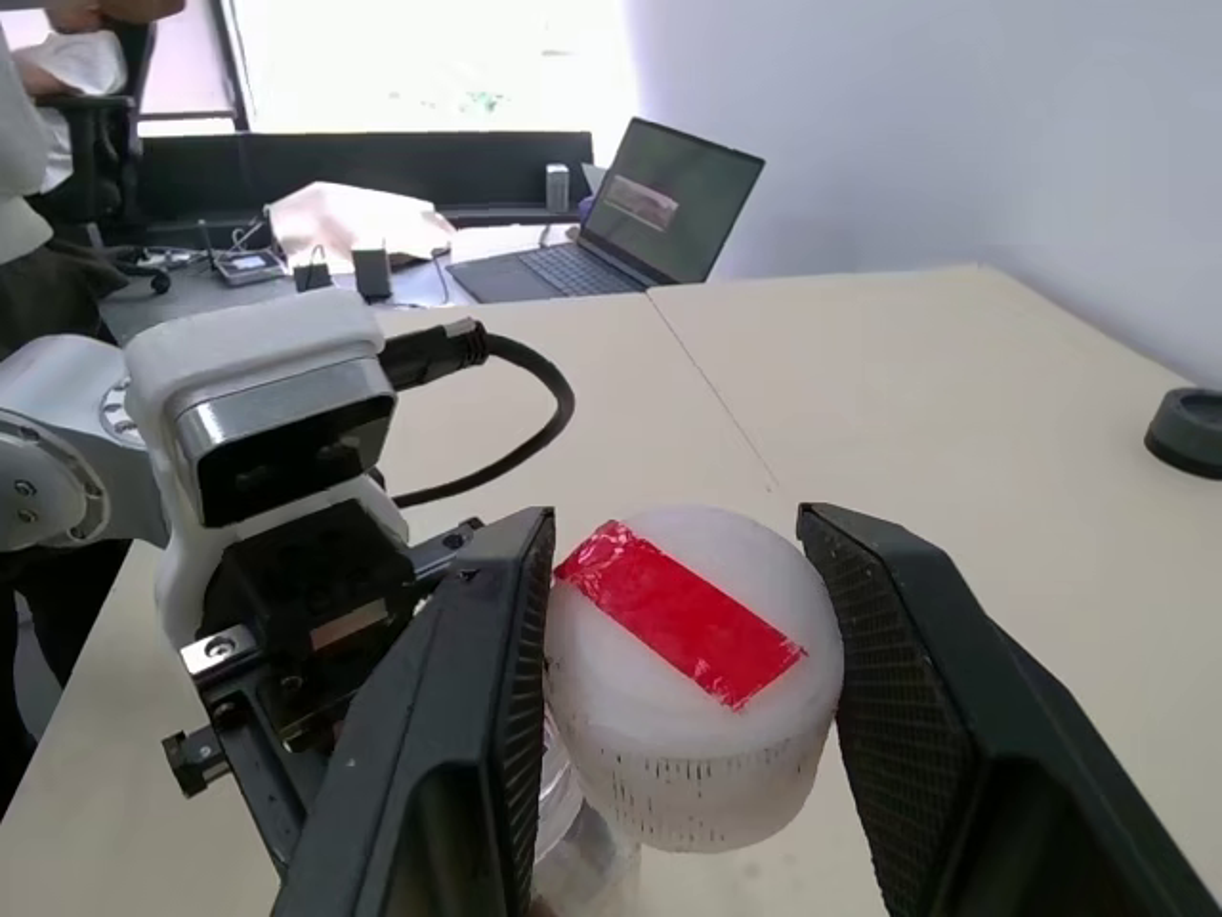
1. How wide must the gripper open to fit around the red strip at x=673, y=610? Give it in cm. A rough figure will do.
That'd be about 1 centimetre.
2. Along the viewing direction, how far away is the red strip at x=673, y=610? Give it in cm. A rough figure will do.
9 centimetres or so.
